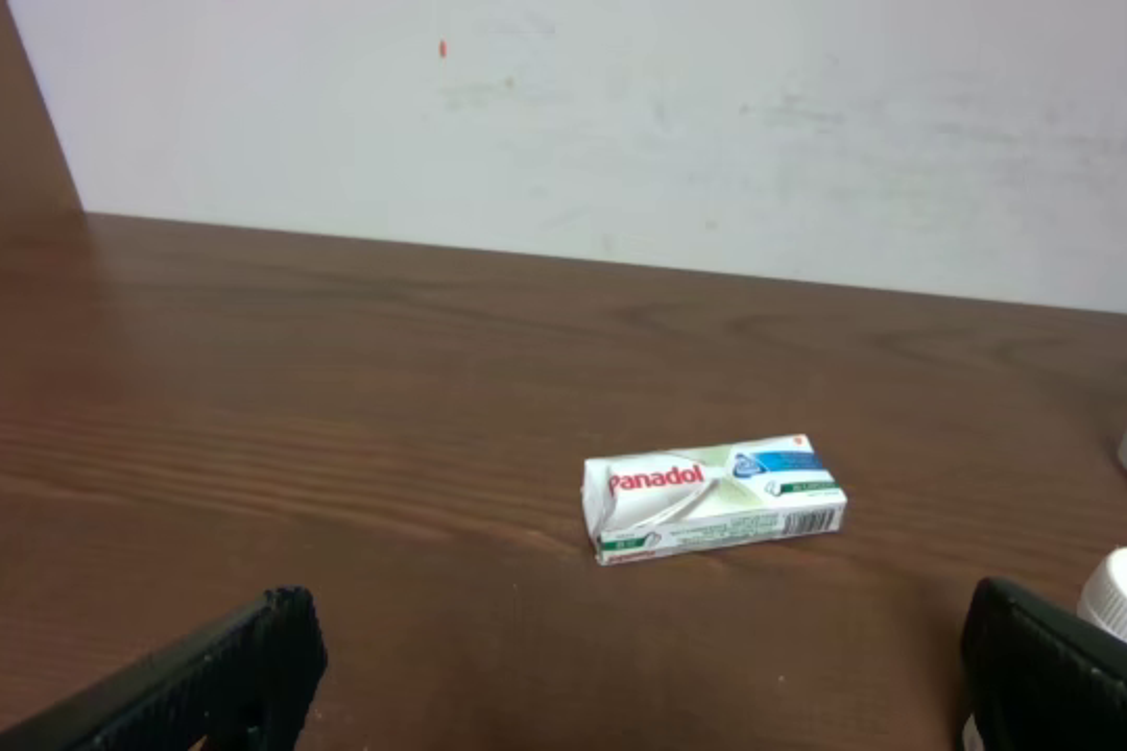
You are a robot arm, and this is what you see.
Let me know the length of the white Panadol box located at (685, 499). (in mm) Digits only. 123
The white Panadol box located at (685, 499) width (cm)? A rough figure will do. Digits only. 5
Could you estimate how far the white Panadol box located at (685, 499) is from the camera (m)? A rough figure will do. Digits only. 0.32
